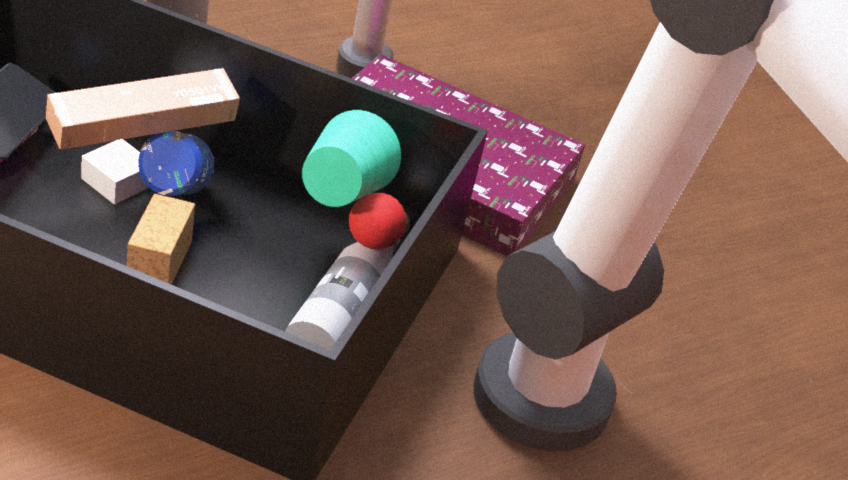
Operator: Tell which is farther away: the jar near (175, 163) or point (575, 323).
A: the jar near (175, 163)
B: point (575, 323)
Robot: A: the jar near (175, 163)
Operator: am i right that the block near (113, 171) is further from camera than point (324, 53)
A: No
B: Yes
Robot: A: No
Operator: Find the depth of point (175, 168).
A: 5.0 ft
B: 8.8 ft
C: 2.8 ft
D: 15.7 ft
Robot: A: 5.0 ft
